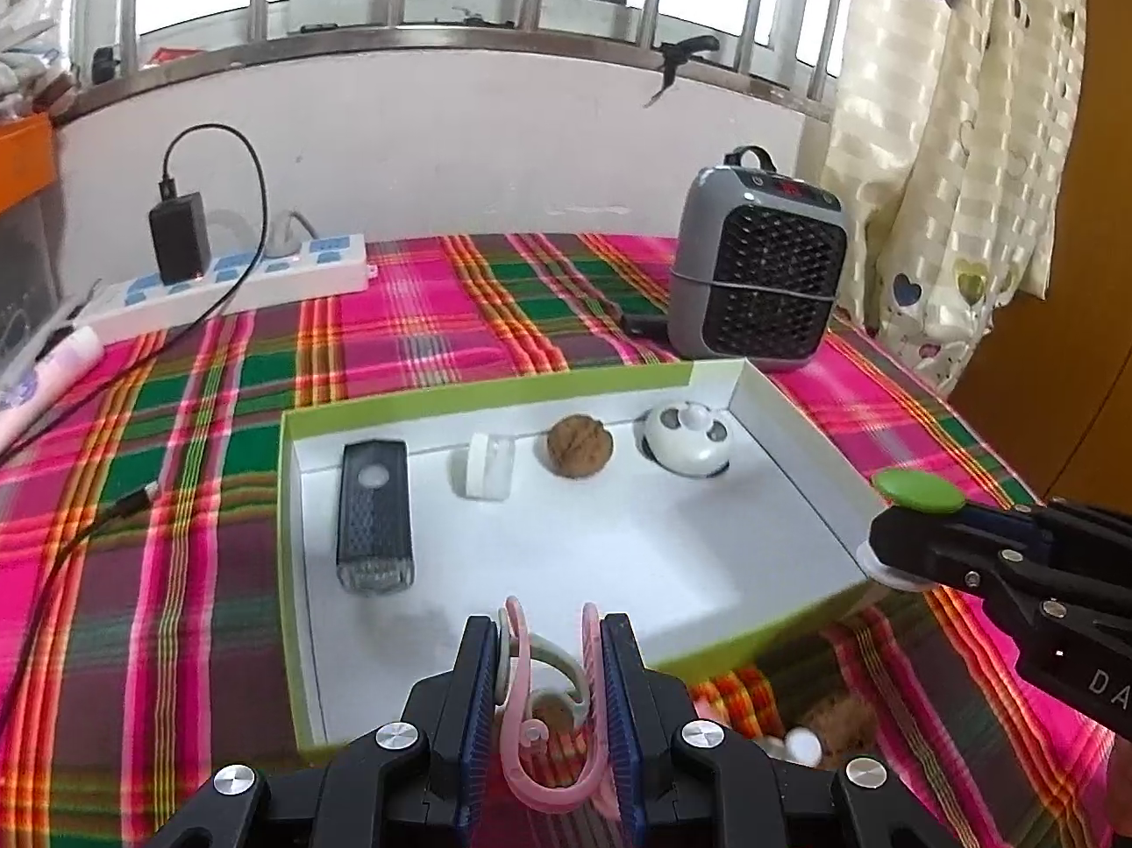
Which direction, right or left as seen in the image, should the power strip be nudged to get it closer to the grey heater? Answer: Right.
When the power strip and the walnut are slid together sideways, which edge of the walnut makes contact, right or left? Answer: Left.
To push the walnut closer to the white cap at (801,745), which way in the camera image should the gripper shove it, left or right? Answer: Right.
Suppose we store range-from-camera for the grey heater and the white cap at (801,745). Which gets the maximum of the two ranges, the white cap at (801,745) or the grey heater? Answer: The grey heater.
Going by the picture, should the grey heater be shifted left or right to make it less off-centre? Answer: Left.
